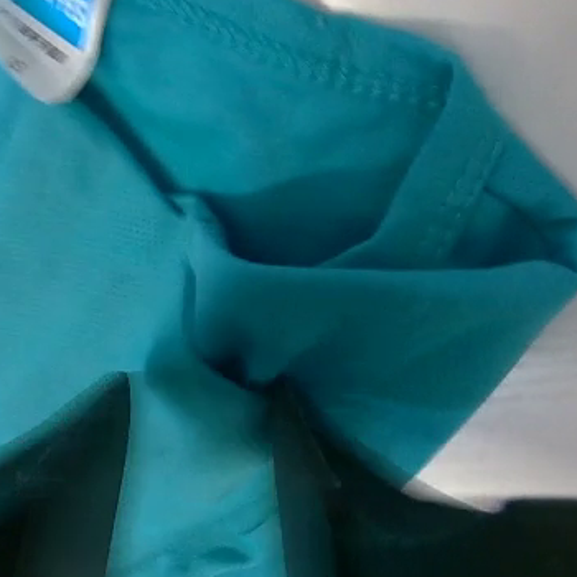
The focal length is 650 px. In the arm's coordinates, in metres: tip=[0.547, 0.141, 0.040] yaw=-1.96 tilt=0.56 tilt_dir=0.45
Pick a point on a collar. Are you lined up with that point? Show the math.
Collar: at (424, 165)
Going straight down, the gripper lands at: (210, 375)
Offset right in the picture ≈ 0.041 m
Offset up in the picture ≈ 0.055 m
Picture right, in the arm's axes = (cos(yaw), sin(yaw)) = (cos(-1.96), sin(-1.96)) = (-0.379, -0.925)
Picture up, in the arm's axes = (-sin(yaw), cos(yaw)) = (0.925, -0.379)
Move = offset right × picture right + offset up × picture up = 0.041 × (-0.379, -0.925) + 0.055 × (0.925, -0.379) = (0.035, -0.059) m
New position = tip + move = (0.547, 0.141) + (0.035, -0.059) = (0.582, 0.082) m
Length of the move = √(0.035² + (-0.059)²) = 0.069 m
Lined up (within 0.02 m)? 0.069 ≥ 0.02, so no
